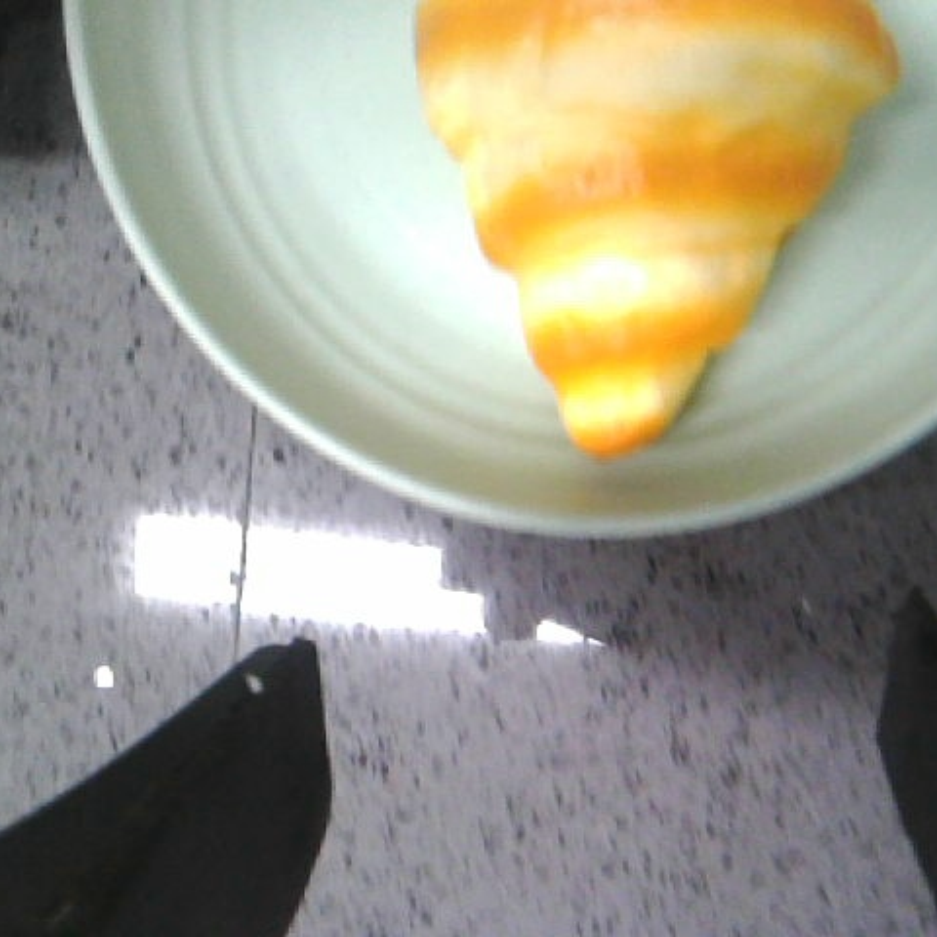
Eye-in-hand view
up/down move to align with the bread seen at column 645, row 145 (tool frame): 62 millimetres up
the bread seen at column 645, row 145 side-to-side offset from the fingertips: 7 millimetres to the right
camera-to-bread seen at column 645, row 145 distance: 154 millimetres
